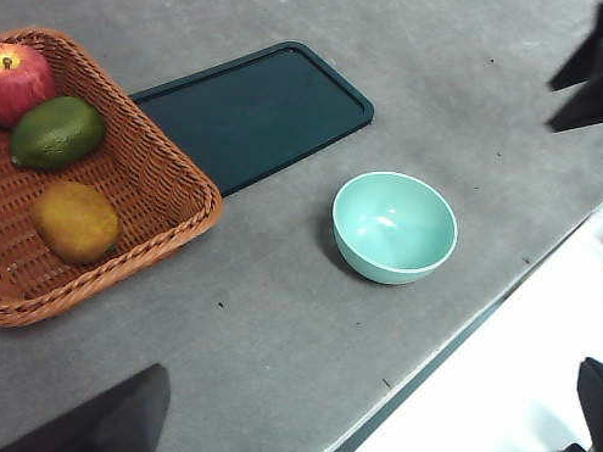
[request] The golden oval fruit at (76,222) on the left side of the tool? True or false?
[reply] true
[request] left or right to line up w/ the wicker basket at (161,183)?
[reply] left
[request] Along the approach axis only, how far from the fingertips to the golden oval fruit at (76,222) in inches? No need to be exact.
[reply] ~12 inches
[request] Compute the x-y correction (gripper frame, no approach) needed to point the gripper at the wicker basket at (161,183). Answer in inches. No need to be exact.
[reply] left 8 inches and down 2 inches
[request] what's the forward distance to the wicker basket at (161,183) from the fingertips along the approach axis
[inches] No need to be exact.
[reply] ~15 inches
